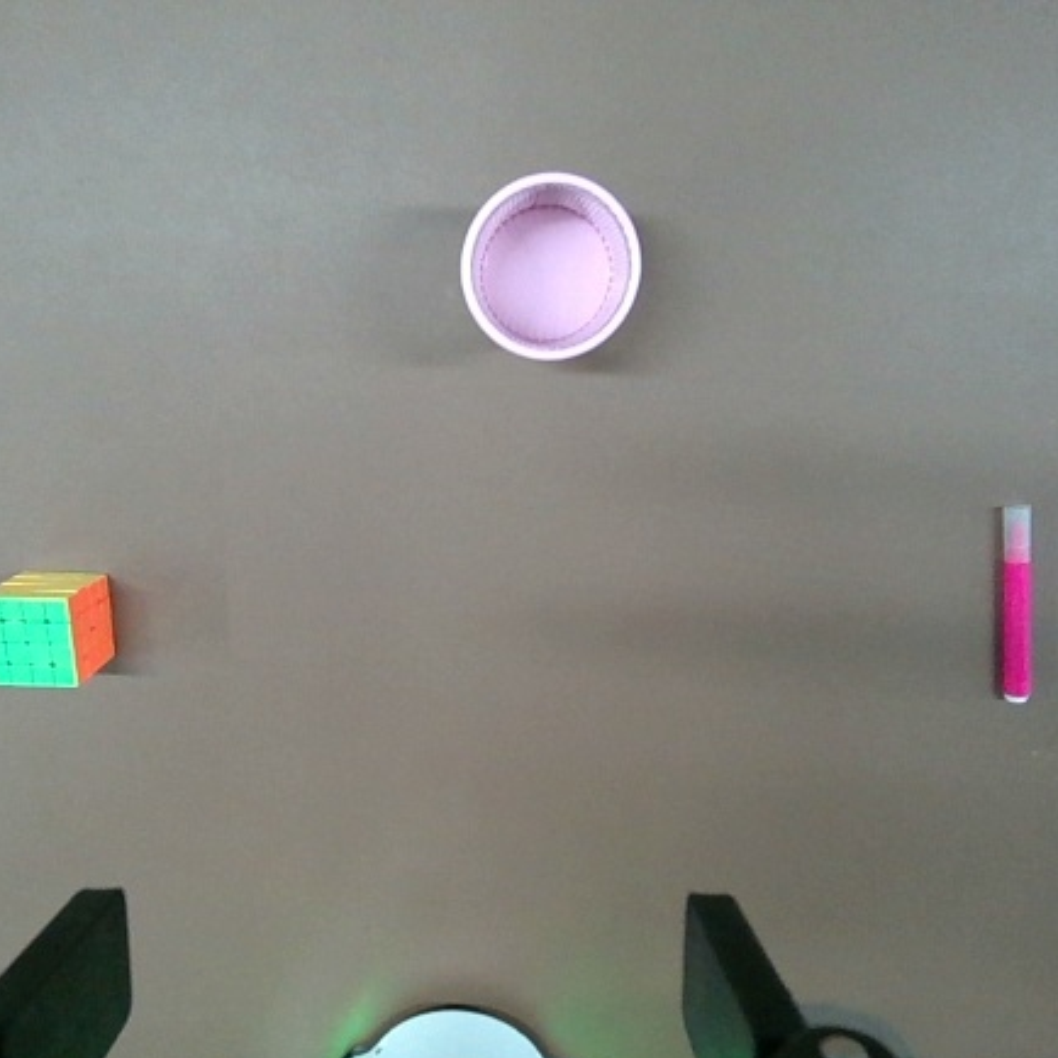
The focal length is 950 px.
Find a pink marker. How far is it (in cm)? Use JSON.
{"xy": [1017, 632], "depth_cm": 59.9}
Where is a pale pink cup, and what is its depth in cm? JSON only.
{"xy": [547, 266], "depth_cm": 55.0}
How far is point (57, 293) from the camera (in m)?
0.58
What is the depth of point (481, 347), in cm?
57.5
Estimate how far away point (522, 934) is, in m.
0.69
